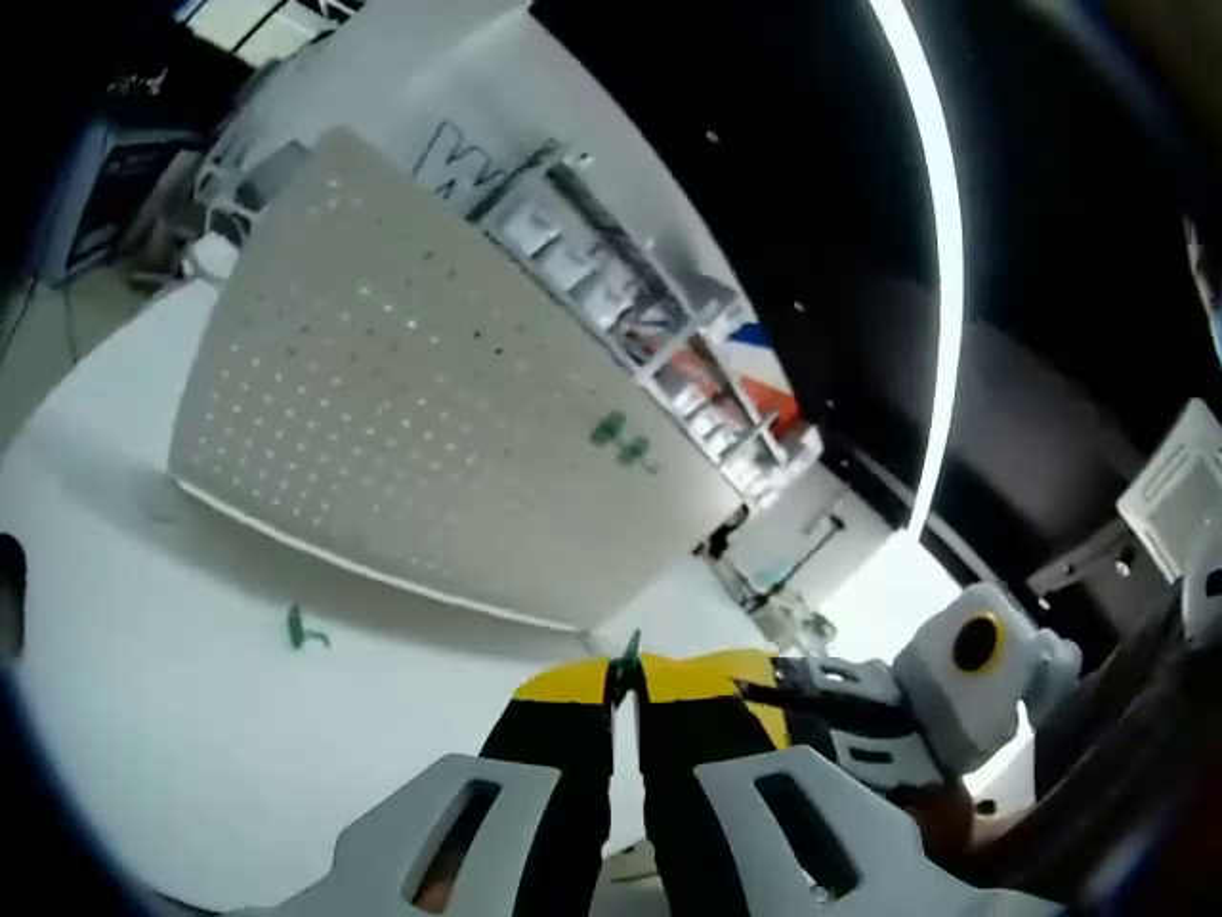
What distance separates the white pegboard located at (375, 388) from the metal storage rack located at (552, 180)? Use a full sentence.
The 3D distance between the white pegboard located at (375, 388) and the metal storage rack located at (552, 180) comes to 250.9 centimetres.

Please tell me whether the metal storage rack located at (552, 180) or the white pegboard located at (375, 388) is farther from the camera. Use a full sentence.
Depth comparison of the metal storage rack located at (552, 180) and the white pegboard located at (375, 388): the farther is the metal storage rack.

